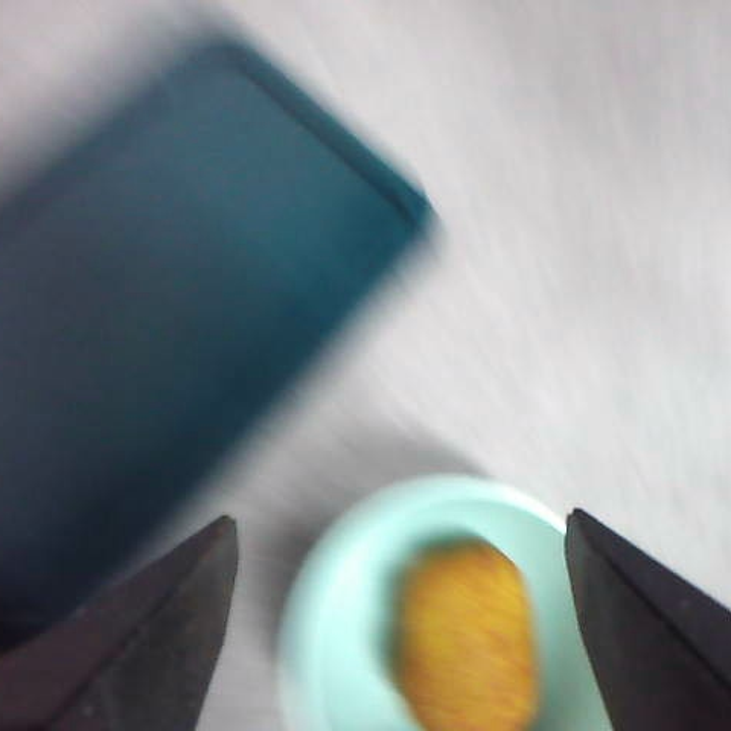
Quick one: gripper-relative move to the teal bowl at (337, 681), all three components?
left by 2.8 cm, down by 14.3 cm and forward by 10.9 cm
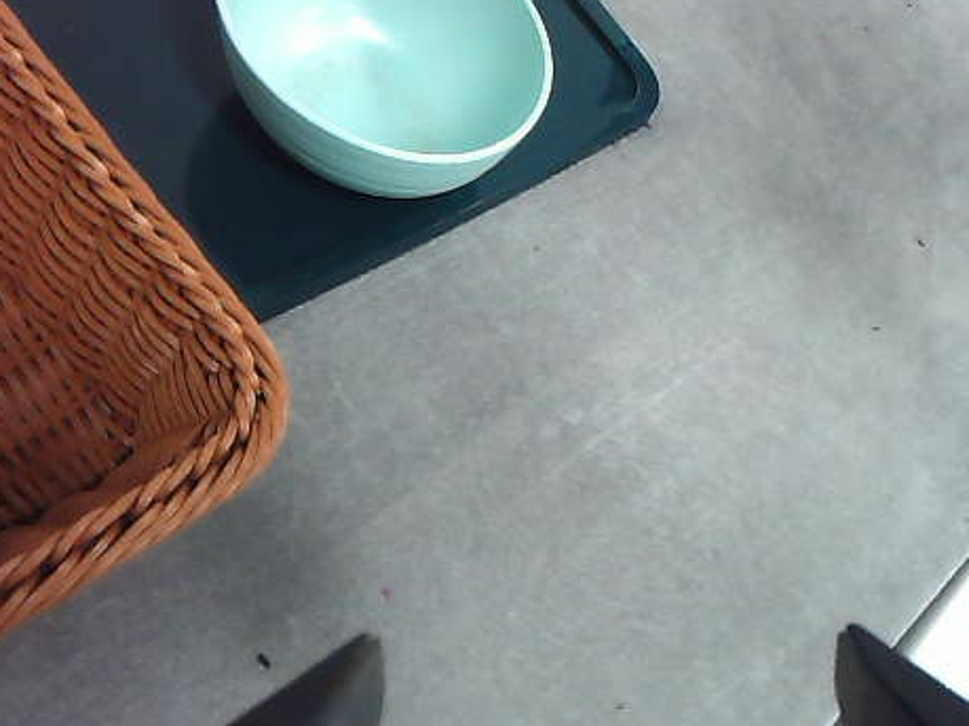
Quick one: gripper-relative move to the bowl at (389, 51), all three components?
left by 9.5 cm, up by 7.7 cm and forward by 32.7 cm
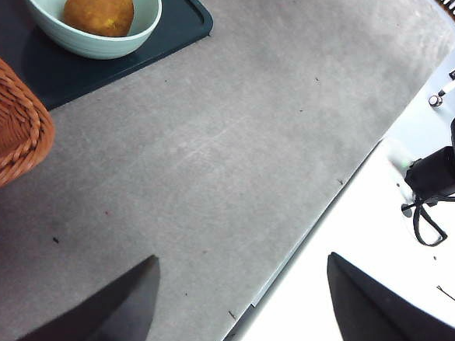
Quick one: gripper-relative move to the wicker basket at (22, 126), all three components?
left by 15.5 cm, up by 1.9 cm and forward by 13.7 cm
